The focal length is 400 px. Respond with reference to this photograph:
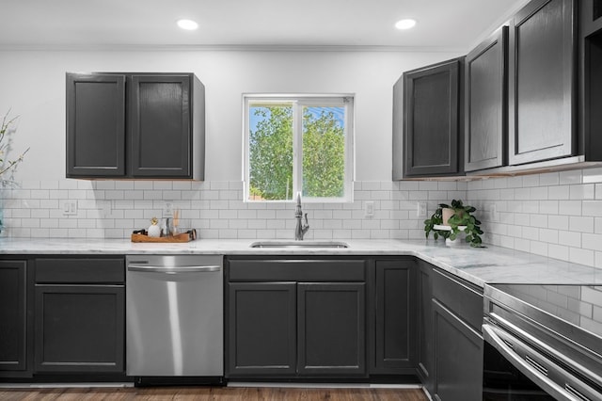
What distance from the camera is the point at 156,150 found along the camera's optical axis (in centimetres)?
287

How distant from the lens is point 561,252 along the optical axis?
2.19m

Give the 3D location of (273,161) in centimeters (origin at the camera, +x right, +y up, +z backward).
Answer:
(-24, 33, -339)

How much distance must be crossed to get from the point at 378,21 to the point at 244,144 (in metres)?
1.40

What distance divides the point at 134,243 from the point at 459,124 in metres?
2.43

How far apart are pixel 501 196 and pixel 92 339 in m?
2.91

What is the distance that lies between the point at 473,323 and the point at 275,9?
2200 millimetres

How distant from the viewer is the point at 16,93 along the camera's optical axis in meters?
3.23

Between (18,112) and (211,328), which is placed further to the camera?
(18,112)

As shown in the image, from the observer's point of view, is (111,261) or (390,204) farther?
(390,204)

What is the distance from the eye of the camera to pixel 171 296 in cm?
256

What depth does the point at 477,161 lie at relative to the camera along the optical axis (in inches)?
91.6

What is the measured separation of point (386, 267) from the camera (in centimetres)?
260

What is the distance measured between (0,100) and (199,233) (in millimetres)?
1950

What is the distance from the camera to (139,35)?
304 centimetres

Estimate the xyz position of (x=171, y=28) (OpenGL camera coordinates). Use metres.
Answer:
(-0.95, 1.26, -2.92)

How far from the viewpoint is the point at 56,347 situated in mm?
2582

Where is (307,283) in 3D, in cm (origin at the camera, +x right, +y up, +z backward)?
(4, -54, -258)

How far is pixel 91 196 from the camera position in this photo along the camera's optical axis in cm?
324

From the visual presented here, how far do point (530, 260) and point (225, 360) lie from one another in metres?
1.94
